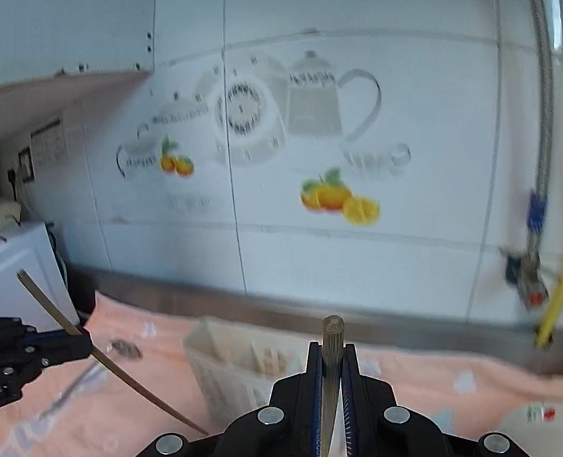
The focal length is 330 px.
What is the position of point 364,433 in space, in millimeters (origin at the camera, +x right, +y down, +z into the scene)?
(19, 50, 66)

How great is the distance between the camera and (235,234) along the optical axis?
0.467m

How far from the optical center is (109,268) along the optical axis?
2.037 feet

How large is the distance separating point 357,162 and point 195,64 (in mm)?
257

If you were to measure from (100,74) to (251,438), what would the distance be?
1.453ft

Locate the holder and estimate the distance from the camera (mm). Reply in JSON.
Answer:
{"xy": [228, 367], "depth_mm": 313}

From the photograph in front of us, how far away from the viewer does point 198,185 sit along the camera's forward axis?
1.512 feet

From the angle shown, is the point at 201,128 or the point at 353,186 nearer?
the point at 353,186

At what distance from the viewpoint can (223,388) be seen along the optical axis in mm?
336

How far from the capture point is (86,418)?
0.381 metres

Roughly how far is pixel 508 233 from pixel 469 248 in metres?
0.054

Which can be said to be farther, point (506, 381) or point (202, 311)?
point (202, 311)

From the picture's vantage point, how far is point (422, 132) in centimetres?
32.6

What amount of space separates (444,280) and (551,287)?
155mm

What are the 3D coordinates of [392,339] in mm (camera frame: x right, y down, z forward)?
(148, 148, 401)

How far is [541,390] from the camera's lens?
0.297 meters

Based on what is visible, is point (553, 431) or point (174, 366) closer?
point (553, 431)

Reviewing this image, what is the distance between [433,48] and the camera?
28.8cm
